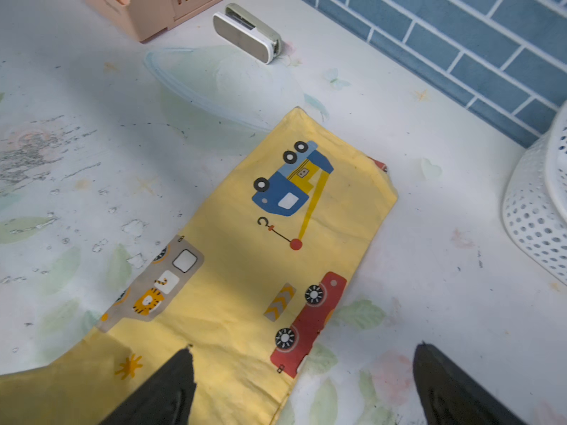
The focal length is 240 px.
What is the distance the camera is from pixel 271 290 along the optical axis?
258mm

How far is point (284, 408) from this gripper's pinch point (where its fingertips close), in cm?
17.5

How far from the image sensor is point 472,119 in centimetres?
39.1

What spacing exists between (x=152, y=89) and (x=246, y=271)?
0.28 m

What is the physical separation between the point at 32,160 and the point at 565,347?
0.66 metres

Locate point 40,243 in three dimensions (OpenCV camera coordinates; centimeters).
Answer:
(-25.1, 3.0, 26.3)

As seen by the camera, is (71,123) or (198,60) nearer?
(71,123)

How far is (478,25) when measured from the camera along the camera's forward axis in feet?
1.12

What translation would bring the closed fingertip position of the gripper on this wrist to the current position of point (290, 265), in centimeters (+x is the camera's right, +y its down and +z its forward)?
(0.2, 0.3, 17.6)

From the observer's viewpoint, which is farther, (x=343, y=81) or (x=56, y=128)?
(x=343, y=81)

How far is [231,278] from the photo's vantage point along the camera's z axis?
0.26 m

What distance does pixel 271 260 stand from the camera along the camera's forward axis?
0.27m

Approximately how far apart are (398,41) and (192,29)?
0.36 m

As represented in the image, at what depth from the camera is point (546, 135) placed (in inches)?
10.73

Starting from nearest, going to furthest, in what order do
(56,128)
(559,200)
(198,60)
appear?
(559,200)
(56,128)
(198,60)

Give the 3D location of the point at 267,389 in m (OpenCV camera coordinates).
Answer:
(-0.015, 0.158, 0.225)

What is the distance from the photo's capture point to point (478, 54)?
361mm

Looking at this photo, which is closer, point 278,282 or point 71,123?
point 278,282

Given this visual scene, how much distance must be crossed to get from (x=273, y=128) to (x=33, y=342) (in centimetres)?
32.9

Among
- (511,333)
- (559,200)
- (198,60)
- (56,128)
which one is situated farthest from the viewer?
(198,60)

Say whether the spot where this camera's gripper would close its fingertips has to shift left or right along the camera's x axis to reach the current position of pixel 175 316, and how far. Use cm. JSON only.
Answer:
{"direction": "left", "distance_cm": 11.3}

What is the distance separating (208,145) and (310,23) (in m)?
0.32

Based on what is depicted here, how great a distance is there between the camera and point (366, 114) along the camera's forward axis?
14.77 inches

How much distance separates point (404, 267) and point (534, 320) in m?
0.17

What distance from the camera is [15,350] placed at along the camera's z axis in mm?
226

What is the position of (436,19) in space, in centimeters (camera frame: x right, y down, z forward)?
(24.5, -28.7, 37.3)

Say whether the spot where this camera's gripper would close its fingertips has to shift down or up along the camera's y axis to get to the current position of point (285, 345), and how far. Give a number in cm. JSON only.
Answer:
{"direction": "down", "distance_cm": 7.4}
